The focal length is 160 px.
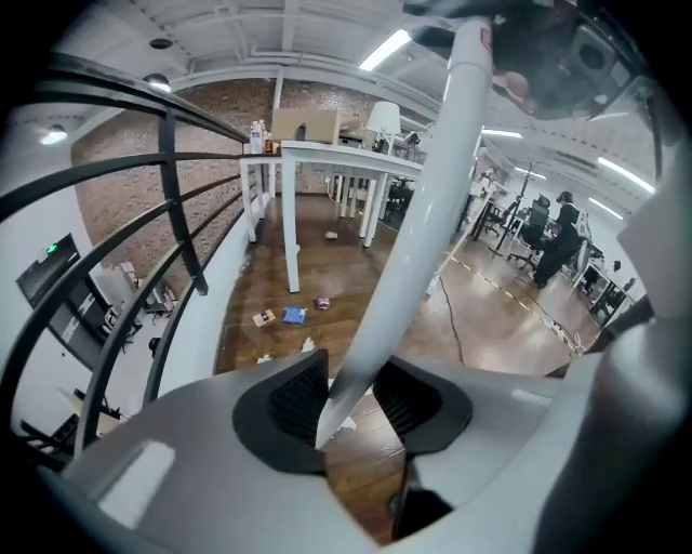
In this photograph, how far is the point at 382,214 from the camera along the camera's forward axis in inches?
96.37

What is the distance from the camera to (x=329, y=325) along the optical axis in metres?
0.790

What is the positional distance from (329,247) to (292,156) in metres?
0.960

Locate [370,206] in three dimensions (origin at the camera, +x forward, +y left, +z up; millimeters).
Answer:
(1547, -237, 656)

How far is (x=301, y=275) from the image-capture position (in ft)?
3.576

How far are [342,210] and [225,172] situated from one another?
8.361 ft

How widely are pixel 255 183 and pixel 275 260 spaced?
4.986 ft

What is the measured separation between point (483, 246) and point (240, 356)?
343.7cm

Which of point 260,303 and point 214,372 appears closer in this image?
point 214,372

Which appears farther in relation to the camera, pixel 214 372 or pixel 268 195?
pixel 268 195

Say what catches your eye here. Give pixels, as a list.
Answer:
- long white handle [416, 239]

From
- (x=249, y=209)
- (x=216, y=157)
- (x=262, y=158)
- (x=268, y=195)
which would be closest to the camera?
(x=216, y=157)

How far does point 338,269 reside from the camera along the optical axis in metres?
1.199

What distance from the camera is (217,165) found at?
231.6cm

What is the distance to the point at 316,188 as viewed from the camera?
3.277 metres

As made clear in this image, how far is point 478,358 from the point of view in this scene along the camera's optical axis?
2.211ft

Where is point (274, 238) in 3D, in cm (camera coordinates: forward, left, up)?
(150.0, 70.7, 32.7)

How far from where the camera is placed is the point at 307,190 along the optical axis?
3232mm
